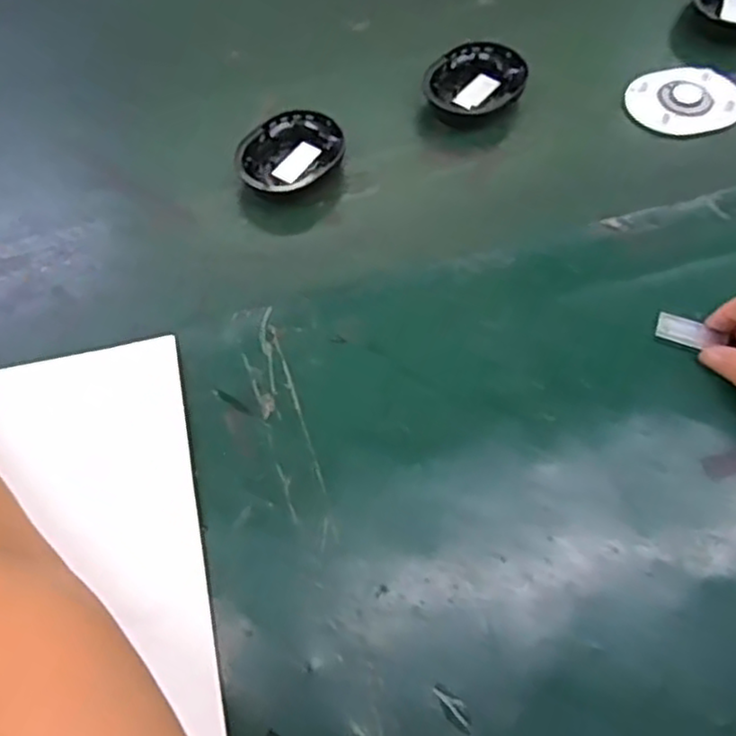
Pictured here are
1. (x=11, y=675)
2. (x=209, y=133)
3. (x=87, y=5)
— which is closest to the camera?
(x=11, y=675)

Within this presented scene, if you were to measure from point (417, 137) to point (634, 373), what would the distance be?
25.5cm

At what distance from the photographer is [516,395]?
0.471m

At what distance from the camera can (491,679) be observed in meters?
0.396

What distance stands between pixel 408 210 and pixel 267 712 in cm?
35.1

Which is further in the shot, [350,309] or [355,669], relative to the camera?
[350,309]

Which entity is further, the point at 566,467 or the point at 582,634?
the point at 566,467

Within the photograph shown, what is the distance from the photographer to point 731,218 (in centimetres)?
53.8

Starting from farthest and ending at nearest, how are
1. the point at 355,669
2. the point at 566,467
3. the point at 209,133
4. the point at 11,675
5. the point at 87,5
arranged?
the point at 87,5 → the point at 209,133 → the point at 566,467 → the point at 355,669 → the point at 11,675

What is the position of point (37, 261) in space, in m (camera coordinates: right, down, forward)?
(-0.253, -0.082, 0.508)

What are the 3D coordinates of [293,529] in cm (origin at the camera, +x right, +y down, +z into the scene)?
(-4.7, 9.4, 42.3)

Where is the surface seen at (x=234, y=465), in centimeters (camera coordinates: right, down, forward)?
(-8.6, 5.9, 44.0)

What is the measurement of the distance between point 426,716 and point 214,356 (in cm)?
24.3

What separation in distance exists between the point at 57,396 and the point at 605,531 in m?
0.347

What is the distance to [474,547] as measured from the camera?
426mm

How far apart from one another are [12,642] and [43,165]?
43.5cm

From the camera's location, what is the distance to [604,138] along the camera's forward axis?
1.939 ft

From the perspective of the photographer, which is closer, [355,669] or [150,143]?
[355,669]

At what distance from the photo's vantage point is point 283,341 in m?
0.479

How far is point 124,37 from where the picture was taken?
2.084 feet

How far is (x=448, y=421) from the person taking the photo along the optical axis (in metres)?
0.460

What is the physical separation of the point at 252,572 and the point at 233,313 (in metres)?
0.175

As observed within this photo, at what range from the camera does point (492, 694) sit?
393mm
